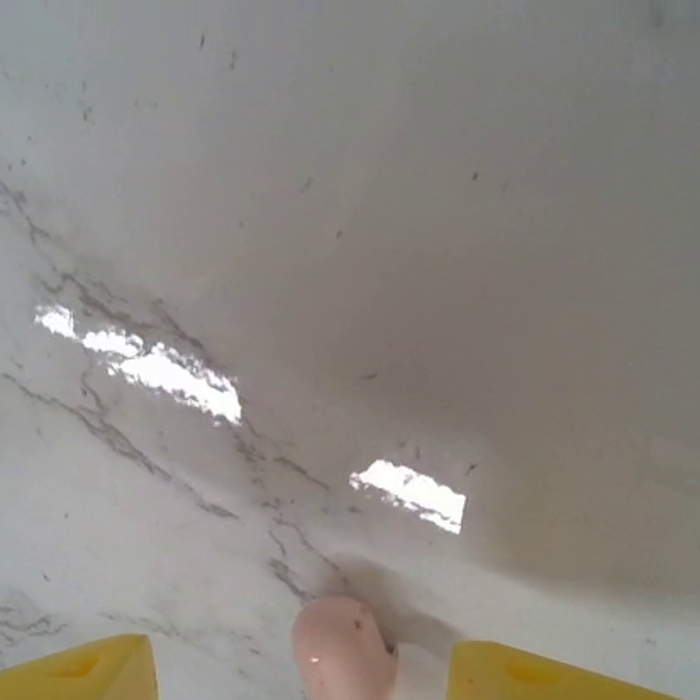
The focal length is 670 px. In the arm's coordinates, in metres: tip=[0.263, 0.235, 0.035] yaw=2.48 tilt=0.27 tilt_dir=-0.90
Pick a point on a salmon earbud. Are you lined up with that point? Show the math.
Salmon earbud: pixel (344, 658)
Spot straight below the gripper: (340, 567)
Offset right in the picture ≈ 0.002 m
Offset up in the picture ≈ -0.010 m
Picture right, in the arm's axes = (cos(yaw), sin(yaw)) = (cos(2.48), sin(2.48)) = (-0.789, 0.614)
Picture up, in the arm's axes = (-sin(yaw), cos(yaw)) = (-0.614, -0.789)
Move = offset right × picture right + offset up × picture up = 0.002 × (-0.789, 0.614) + (-0.010) × (-0.614, -0.789) = (0.005, 0.009) m
Goal = tip + move = (0.263, 0.235) + (0.005, 0.009) = (0.268, 0.244) m
Length of the move = √(0.005² + 0.009²) = 0.010 m
Lined up (within 0.02 m)? 0.010 < 0.02, so yes
